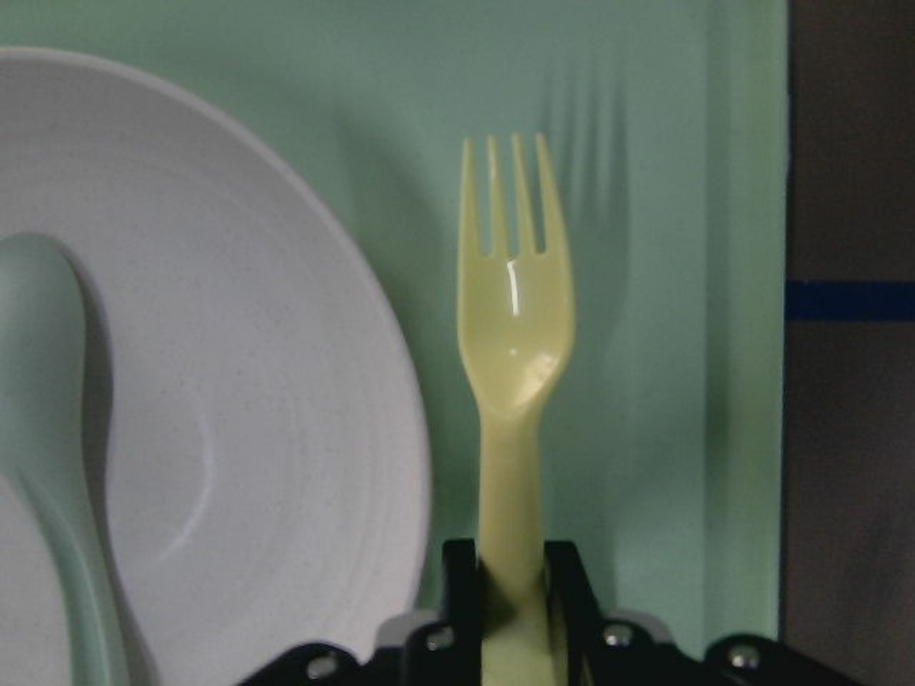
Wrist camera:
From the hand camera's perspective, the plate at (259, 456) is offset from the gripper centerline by 2.7 cm up.
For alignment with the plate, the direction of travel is left.
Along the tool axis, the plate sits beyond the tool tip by 1.7 cm.
